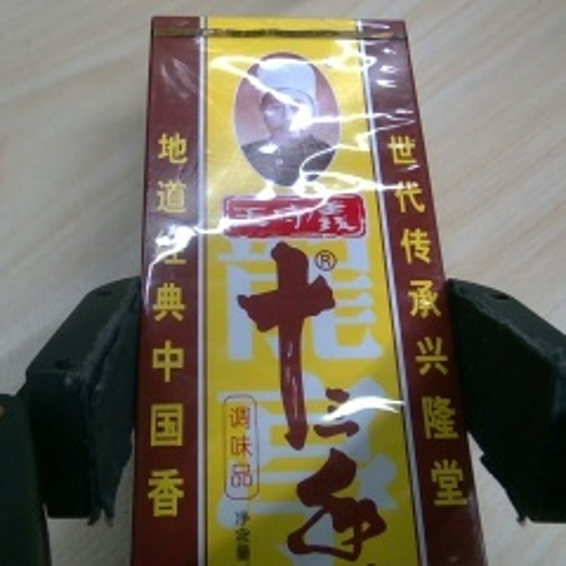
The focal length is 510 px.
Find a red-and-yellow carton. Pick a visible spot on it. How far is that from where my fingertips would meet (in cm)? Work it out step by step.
Where the fingertips would meet: at (293, 317), depth ≈ 11.4 cm
Red-and-yellow carton: at (303, 468), depth ≈ 7.7 cm
Forward = object depth - fingertip depth = 7.7 - 11.4 = -3.7 cm
Right of the fingertips ≈ -0.2 cm
Down from the fingertips ≈ 2.1 cm
Straight-line distance = √(forward² + right² + down²) = √((-3.7)² + (-0.2)² + 2.1²) = 4.3 cm
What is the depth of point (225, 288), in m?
0.085
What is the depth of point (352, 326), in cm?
8.4
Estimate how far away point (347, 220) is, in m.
0.090
